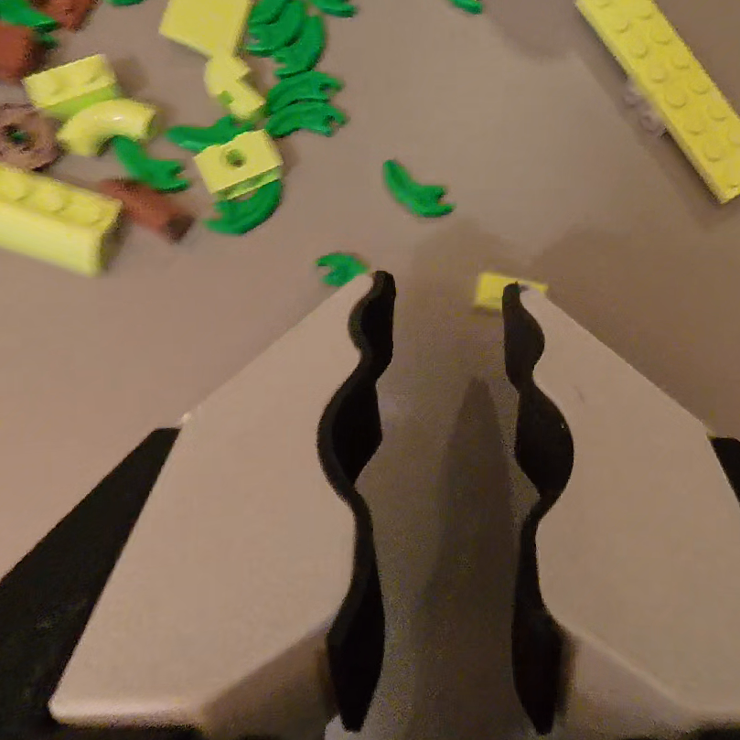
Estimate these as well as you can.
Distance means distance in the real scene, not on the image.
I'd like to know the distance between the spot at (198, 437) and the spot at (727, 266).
That's roughly 14.3 cm.

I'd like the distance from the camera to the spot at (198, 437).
That's 9.8 cm.

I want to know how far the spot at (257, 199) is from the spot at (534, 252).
Close to 6.7 cm.

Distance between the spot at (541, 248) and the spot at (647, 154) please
3.9 cm

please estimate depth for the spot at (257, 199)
The spot at (257, 199) sits about 17.6 cm away.

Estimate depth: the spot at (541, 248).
Close to 17.8 cm.

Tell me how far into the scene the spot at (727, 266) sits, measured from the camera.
About 17.7 cm from the camera.

